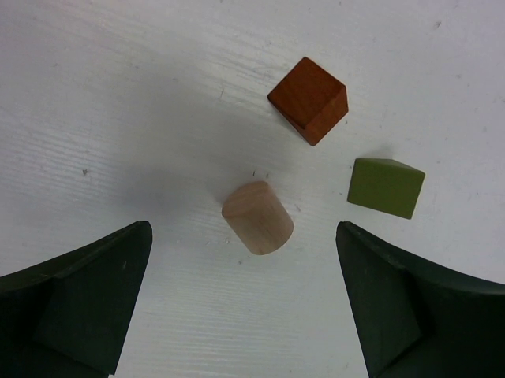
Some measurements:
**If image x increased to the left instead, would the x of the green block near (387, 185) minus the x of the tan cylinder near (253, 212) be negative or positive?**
negative

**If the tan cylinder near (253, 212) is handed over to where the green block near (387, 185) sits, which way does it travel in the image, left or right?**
right

